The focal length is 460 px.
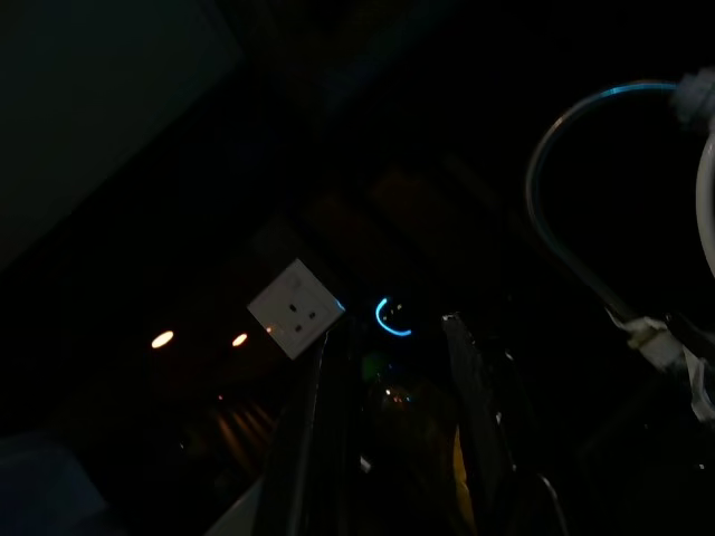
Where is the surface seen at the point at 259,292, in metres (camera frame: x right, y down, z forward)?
(-0.111, 0.030, 0.488)

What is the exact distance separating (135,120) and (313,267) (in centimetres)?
25.8

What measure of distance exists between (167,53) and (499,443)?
0.521 meters

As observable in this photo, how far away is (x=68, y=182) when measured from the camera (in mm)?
505

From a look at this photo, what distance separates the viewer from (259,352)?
18.66 inches

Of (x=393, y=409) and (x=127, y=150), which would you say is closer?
(x=393, y=409)

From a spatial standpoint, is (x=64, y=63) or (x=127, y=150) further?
(x=127, y=150)

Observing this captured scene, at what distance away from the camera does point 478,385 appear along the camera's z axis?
0.254ft

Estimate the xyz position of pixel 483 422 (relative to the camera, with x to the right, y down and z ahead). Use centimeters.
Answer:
(1.9, 2.6, 7.4)

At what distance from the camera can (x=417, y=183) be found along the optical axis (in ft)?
1.643

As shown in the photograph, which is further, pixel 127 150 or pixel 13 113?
pixel 127 150

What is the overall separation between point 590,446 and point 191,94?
22.19 inches

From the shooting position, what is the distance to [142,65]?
460 mm

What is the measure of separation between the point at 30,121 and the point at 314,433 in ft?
1.649

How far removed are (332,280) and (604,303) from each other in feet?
0.854

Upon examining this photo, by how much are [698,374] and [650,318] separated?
2.22 inches

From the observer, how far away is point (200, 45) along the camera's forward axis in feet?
1.595

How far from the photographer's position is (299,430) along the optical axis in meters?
0.068

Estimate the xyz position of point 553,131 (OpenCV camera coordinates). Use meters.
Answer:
(0.156, -0.109, 0.372)

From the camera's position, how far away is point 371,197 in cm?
50.1

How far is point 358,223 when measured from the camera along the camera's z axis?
495mm
